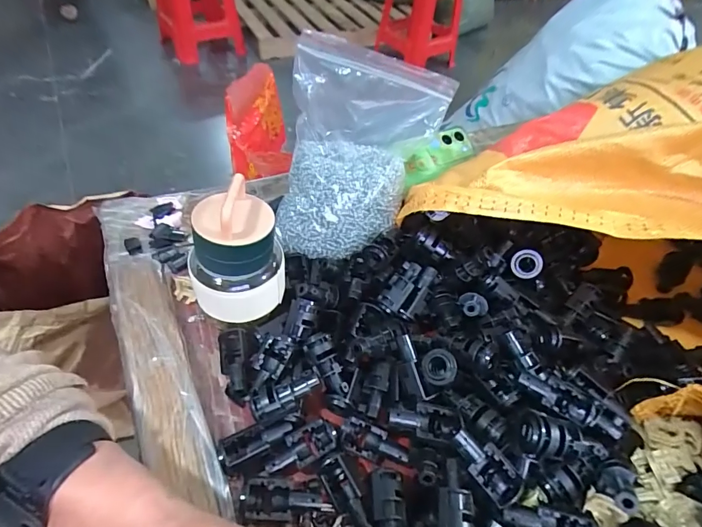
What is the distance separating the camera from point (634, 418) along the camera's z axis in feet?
1.022

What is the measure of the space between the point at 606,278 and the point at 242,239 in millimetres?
380

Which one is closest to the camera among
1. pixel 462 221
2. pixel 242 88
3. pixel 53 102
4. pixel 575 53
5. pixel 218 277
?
pixel 218 277

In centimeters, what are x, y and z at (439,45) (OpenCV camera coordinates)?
(48.9, -120.4, 218.0)

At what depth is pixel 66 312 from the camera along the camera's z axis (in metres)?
0.537

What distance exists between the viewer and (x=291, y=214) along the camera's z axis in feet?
1.239

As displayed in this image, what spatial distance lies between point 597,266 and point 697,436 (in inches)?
7.35

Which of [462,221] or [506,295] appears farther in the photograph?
[462,221]

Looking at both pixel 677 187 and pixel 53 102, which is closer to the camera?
pixel 677 187

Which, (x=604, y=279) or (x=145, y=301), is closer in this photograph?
(x=145, y=301)

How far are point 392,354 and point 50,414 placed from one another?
231mm

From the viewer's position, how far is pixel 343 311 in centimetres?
35.9

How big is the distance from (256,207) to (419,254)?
0.514ft

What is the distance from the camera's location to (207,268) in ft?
0.987

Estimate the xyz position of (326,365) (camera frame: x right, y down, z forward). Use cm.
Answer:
(-1.9, 8.1, 31.5)

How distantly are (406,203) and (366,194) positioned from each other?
4.4 cm

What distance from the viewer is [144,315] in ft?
1.128

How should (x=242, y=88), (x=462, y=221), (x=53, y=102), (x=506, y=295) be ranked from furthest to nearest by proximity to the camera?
(x=53, y=102), (x=242, y=88), (x=462, y=221), (x=506, y=295)

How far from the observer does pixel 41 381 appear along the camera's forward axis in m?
0.239

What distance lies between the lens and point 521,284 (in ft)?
1.237

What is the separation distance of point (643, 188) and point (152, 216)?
0.460m

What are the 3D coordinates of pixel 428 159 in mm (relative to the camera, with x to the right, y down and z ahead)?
(95, -127, 483)

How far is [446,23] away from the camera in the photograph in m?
2.207
